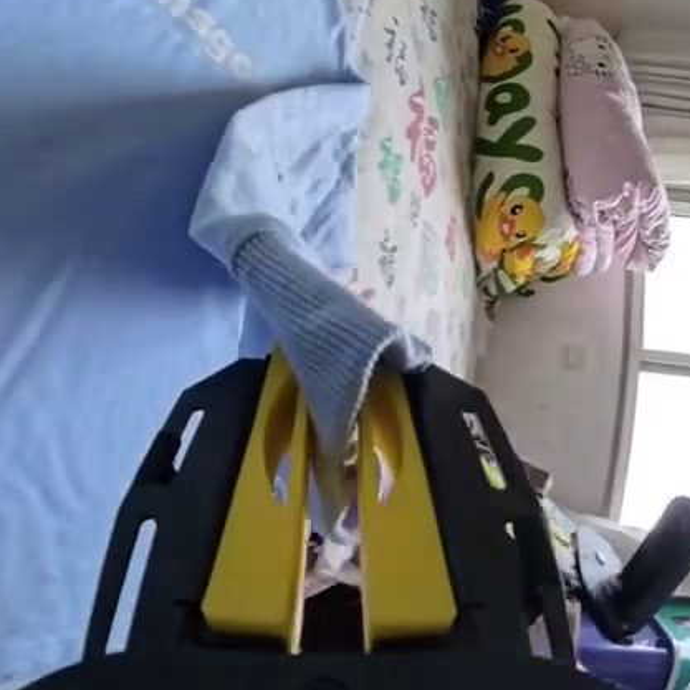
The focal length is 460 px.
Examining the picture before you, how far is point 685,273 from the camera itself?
1904mm

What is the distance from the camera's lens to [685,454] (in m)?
1.705

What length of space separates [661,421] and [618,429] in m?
0.290

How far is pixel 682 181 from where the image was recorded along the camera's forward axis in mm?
1728

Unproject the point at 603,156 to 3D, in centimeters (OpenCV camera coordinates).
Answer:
(78.8, -56.8, 121.7)

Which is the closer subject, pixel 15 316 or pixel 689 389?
pixel 15 316

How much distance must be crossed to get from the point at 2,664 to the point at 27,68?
395 mm

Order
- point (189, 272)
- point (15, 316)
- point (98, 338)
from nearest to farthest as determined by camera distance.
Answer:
1. point (15, 316)
2. point (98, 338)
3. point (189, 272)

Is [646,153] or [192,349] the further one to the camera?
[646,153]

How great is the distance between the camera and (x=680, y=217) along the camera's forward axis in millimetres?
1968

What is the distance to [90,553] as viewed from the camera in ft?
0.980

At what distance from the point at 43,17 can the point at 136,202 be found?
0.506ft

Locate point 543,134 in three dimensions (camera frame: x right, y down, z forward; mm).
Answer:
(641, -670, 1322)

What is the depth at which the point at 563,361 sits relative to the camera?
1.831 metres

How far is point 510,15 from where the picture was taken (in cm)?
146.6

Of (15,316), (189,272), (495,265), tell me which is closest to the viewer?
(15,316)

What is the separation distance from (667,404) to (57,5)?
2337 millimetres

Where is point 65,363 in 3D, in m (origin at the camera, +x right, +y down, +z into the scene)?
(-0.191, 0.013, 0.282)

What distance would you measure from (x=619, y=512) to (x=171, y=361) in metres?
1.933

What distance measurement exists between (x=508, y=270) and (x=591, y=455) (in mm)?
851

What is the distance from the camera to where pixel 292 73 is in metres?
0.474

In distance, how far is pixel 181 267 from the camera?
373 millimetres
